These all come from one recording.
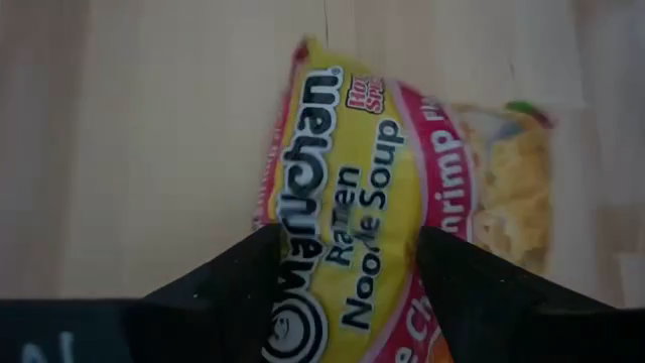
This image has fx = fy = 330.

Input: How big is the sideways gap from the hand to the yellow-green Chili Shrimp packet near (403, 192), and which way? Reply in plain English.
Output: 1.4 cm right, approximately.
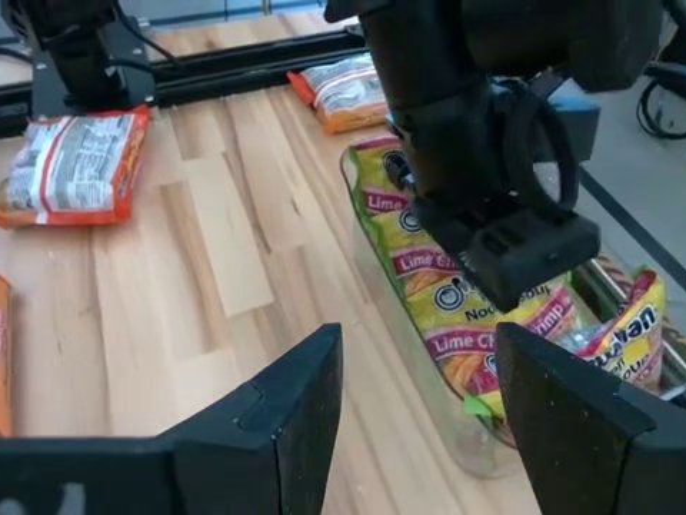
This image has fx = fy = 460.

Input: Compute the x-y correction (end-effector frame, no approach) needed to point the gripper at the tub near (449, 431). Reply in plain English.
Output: Slide 3.9 cm right and 17.7 cm down.
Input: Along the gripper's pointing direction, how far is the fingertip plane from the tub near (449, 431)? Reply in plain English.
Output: 17.4 cm ahead.
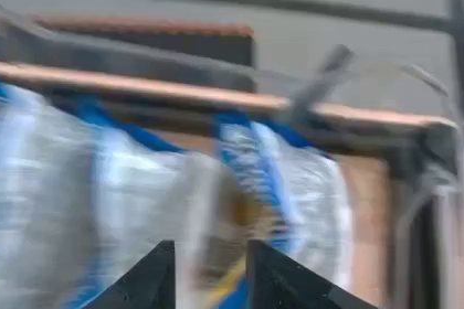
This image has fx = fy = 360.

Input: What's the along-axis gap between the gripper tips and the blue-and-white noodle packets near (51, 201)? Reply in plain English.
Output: I'd say 6.0 cm.
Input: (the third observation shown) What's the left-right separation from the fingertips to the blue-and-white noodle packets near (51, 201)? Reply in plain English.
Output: For the blue-and-white noodle packets near (51, 201): 7.1 cm left.
